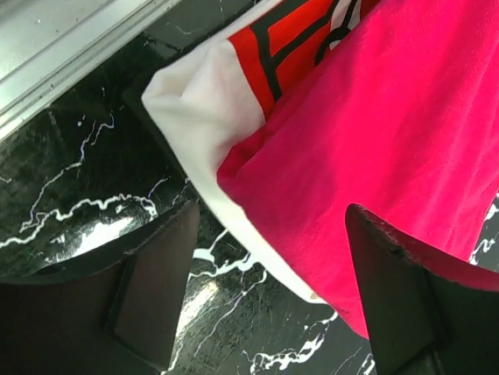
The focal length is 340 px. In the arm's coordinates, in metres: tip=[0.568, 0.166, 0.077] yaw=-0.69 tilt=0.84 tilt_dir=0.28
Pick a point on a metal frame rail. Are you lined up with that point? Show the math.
Metal frame rail: pixel (91, 16)
Where the gripper would land if it went straight down: (260, 206)
Error right in the picture ≈ -0.059 m
Error up in the picture ≈ 0.084 m
Picture right, in the arm's axes = (cos(yaw), sin(yaw)) = (cos(-0.69), sin(-0.69)) = (0.771, -0.637)
Picture up, in the arm's axes = (-sin(yaw), cos(yaw)) = (0.637, 0.771)
Move = error right × picture right + error up × picture up = -0.059 × (0.771, -0.637) + 0.084 × (0.637, 0.771) = (0.008, 0.102) m
Target = tip + move = (0.568, 0.166) + (0.008, 0.102) = (0.576, 0.268) m
Distance to move = √(0.008² + 0.102²) = 0.102 m
Lined up (within 0.02 m)? 0.102 ≥ 0.02, so no
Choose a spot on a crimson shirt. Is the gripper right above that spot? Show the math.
Crimson shirt: pixel (406, 121)
Where the gripper would land if it went straight down: (260, 206)
Error right in the picture ≈ 0.068 m
Error up in the picture ≈ 0.038 m
Picture right, in the arm's axes = (cos(yaw), sin(yaw)) = (cos(-0.69), sin(-0.69)) = (0.771, -0.637)
Picture up, in the arm's axes = (-sin(yaw), cos(yaw)) = (0.637, 0.771)
Move = error right × picture right + error up × picture up = 0.068 × (0.771, -0.637) + 0.038 × (0.637, 0.771) = (0.077, -0.014) m
Target = tip + move = (0.568, 0.166) + (0.077, -0.014) = (0.645, 0.152) m
Distance to move = √(0.077² + (-0.014)²) = 0.078 m
Lined up (within 0.02 m)? 0.078 ≥ 0.02, so no
